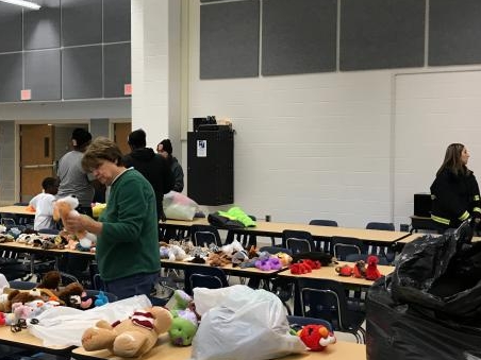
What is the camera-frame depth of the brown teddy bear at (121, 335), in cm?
285.5
